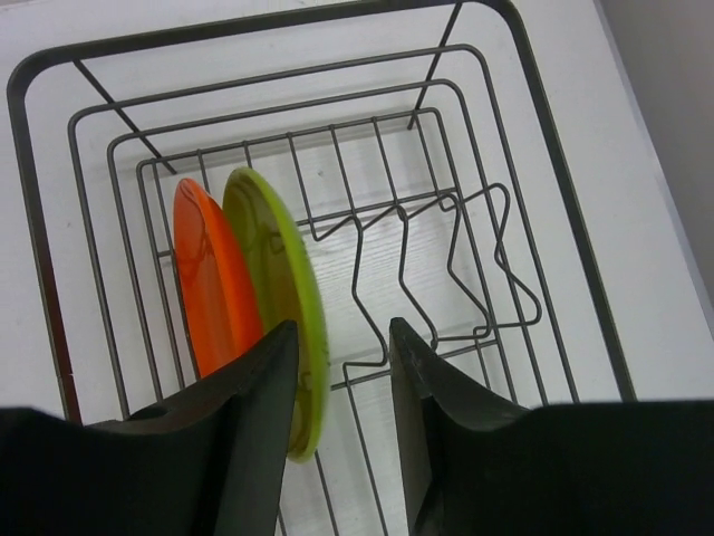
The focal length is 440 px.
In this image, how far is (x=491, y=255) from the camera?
0.327 m

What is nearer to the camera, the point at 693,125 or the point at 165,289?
the point at 165,289

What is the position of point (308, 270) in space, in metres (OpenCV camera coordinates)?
(-0.020, 0.000, 0.173)

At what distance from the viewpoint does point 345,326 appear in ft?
1.012

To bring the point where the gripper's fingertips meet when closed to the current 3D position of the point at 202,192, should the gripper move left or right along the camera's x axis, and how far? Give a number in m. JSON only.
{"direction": "left", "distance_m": 0.063}

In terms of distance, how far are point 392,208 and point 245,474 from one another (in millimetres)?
255

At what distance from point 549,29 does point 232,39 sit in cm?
25.2

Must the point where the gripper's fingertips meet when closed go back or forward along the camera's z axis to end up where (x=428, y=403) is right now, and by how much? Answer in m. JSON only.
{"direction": "back", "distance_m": 0.072}

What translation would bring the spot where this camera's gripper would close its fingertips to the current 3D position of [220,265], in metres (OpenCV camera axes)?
(-0.047, -0.021, 0.017)

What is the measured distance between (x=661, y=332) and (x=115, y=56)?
45.4 cm

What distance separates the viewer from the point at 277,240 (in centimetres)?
18.5

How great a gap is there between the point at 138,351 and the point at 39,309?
2.73 inches

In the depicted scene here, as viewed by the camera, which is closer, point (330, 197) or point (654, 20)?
point (330, 197)

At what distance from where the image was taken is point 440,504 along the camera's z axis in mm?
63

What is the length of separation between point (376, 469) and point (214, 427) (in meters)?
0.261

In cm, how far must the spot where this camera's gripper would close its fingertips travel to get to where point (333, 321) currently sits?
16.0

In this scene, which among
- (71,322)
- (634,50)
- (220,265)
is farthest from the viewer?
(634,50)

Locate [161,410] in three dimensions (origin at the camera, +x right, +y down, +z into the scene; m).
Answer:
(-0.034, 0.024, 0.076)

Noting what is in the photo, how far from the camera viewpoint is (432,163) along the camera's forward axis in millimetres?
329

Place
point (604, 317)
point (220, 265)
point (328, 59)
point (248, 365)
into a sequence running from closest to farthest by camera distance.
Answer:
1. point (248, 365)
2. point (220, 265)
3. point (604, 317)
4. point (328, 59)

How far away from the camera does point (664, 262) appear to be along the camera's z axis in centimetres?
34.5

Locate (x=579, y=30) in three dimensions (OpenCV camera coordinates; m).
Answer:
(0.181, -0.198, 0.358)

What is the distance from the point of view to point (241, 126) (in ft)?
1.036

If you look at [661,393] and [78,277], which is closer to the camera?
[78,277]

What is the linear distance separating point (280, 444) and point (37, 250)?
14.9cm

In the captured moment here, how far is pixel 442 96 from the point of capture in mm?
336

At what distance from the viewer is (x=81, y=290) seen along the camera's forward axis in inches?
11.43
